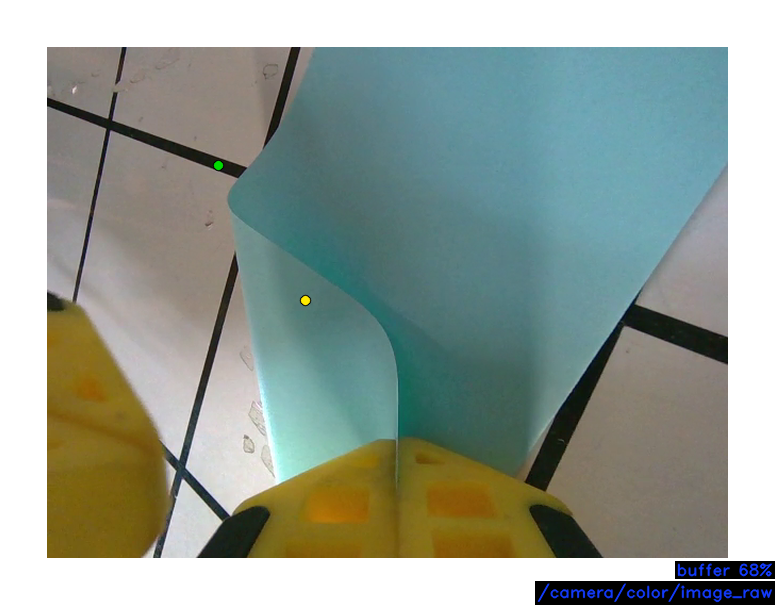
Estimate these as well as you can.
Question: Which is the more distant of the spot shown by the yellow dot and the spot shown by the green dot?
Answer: The spot shown by the green dot.

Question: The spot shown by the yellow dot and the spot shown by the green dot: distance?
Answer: Approximately 5.8 centimeters.

